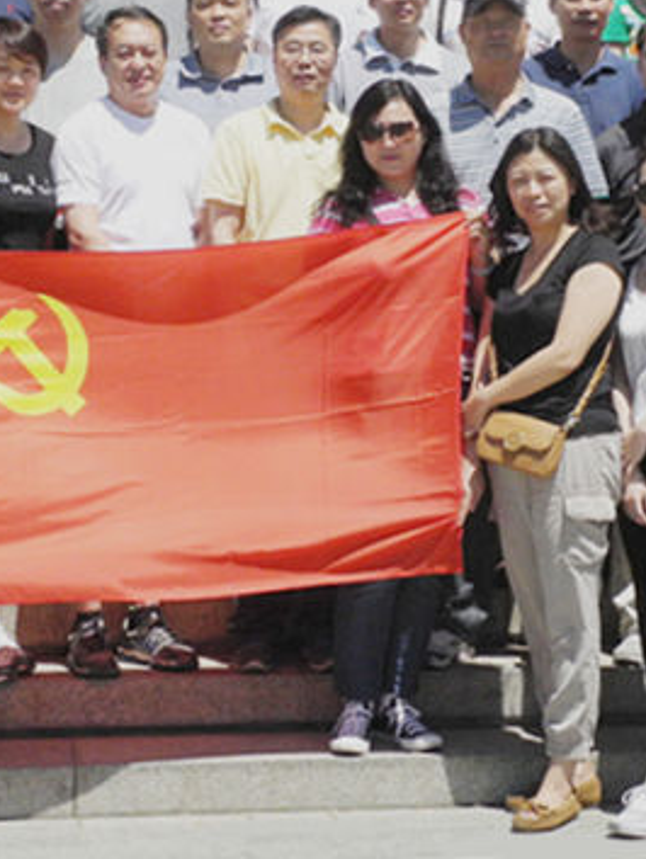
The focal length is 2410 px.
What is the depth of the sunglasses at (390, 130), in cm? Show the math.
Opposite edges: (358, 133), (421, 130)
Actual span ≈ 15.6 cm
Apparent span = sqrt((421 - 358)^2 + (133 - 130)^2) = 63 px
Depth = focal length * actual span / apparent span = 2410 * 15.6 / 63 = 596.8 cm
